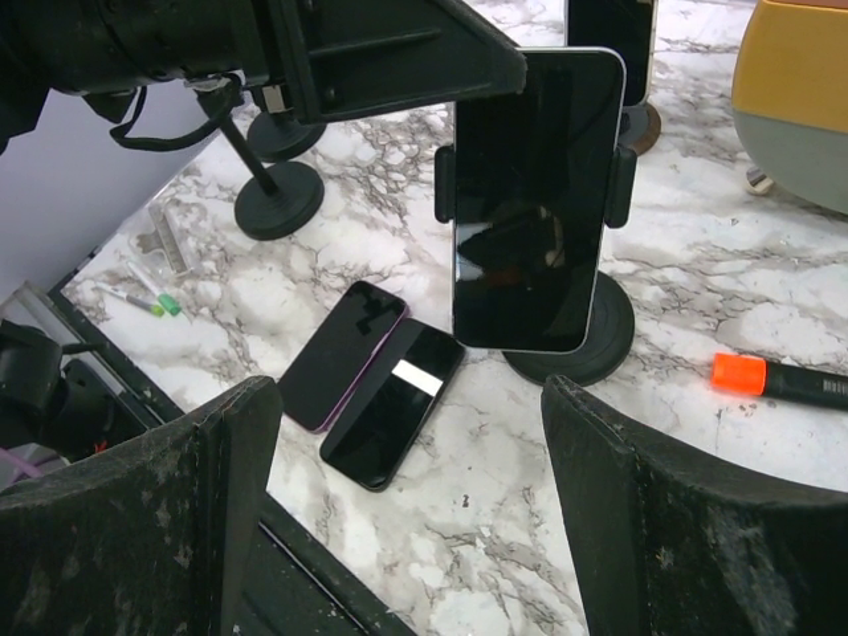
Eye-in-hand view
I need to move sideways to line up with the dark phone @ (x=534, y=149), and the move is 6 centimeters right.
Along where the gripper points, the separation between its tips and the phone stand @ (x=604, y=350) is 16 centimeters.
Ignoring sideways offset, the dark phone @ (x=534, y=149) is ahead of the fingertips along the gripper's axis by 13 centimeters.
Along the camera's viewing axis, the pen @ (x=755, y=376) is 36 centimeters out.
